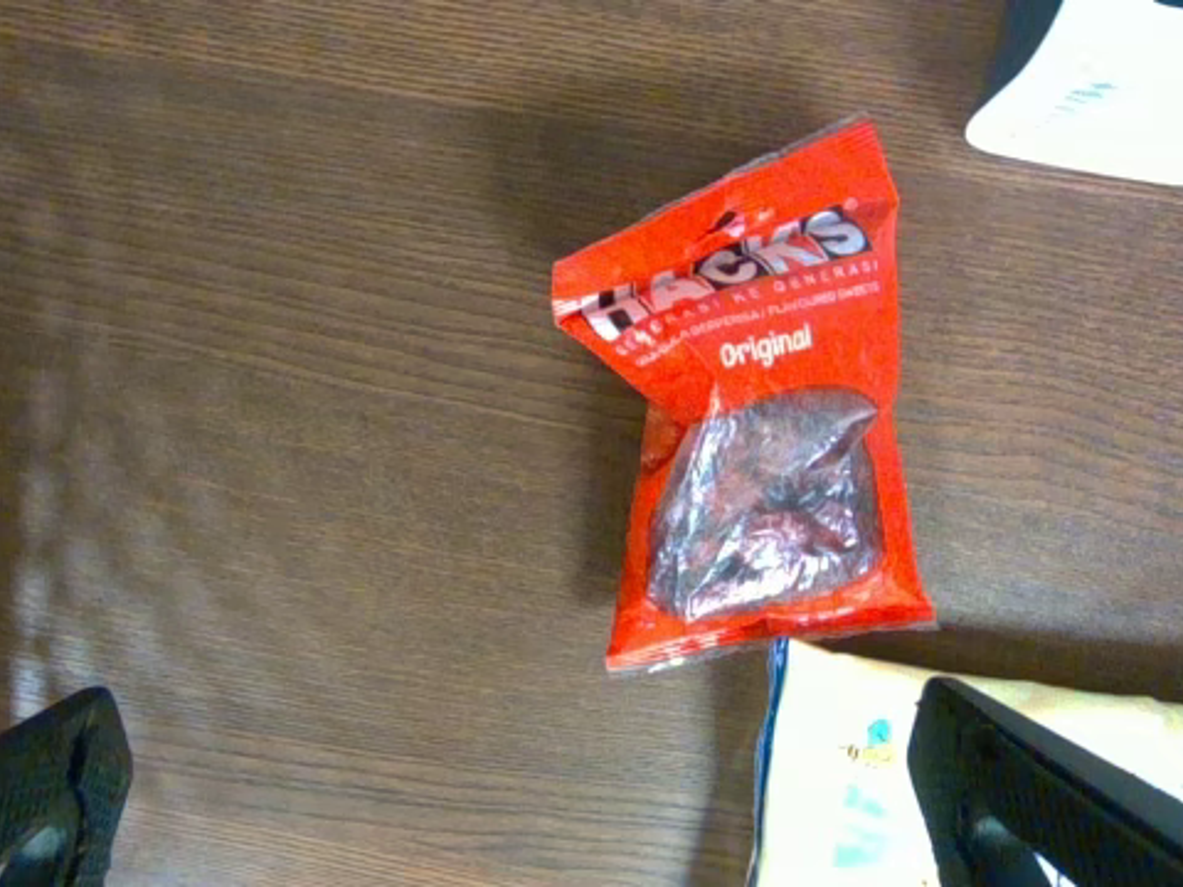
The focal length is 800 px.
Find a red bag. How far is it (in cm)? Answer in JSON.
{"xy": [728, 304], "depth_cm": 22.5}
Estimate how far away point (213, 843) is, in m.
0.312
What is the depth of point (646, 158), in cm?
27.1
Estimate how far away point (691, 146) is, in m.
0.270
